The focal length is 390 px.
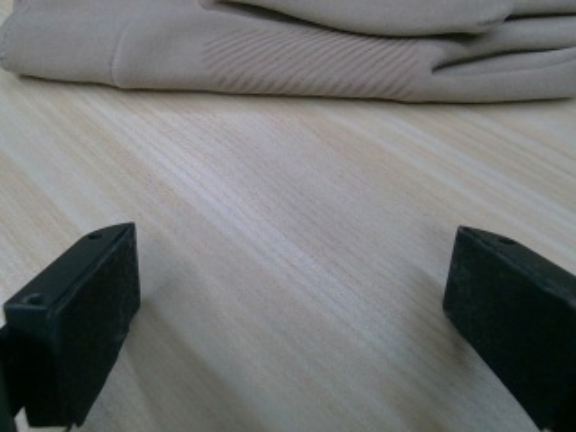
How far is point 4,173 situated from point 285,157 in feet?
0.295

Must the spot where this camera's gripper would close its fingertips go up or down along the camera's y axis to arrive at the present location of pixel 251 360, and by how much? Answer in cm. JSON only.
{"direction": "down", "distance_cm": 2.9}

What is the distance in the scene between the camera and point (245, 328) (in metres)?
0.099

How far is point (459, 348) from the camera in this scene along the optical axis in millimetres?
101

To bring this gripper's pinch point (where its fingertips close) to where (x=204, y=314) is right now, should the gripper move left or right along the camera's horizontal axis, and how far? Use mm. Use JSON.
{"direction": "left", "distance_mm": 20}

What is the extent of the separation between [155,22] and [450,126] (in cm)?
10.7

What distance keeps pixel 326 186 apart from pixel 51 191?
0.085 metres

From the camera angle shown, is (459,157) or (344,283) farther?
(459,157)

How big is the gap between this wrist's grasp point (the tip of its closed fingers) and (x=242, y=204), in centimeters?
1.7

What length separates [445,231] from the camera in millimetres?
118

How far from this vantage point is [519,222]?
0.122 metres

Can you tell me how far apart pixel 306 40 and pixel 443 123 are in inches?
2.16

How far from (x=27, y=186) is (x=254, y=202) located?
7.1cm

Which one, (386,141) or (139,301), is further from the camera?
(386,141)

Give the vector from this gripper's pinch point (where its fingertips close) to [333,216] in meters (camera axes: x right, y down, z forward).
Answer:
(0.015, -0.006, 0.005)

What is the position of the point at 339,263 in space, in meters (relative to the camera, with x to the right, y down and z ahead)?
(0.014, 0.013, 0.110)

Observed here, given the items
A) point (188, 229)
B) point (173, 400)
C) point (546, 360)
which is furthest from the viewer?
point (188, 229)

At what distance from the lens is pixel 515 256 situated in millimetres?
70

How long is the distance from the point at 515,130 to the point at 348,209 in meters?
0.068

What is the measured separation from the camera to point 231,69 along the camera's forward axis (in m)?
0.132

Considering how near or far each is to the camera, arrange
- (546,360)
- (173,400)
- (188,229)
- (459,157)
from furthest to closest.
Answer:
(459,157)
(188,229)
(173,400)
(546,360)

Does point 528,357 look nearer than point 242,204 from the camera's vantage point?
Yes

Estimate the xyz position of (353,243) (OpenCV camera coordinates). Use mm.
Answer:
(18, 8, 114)

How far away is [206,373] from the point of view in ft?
0.306

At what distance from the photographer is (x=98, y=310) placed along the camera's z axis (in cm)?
6.7

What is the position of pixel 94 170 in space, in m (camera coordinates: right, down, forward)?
(-0.062, -0.015, 0.119)

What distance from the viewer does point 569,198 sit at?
5.02 inches
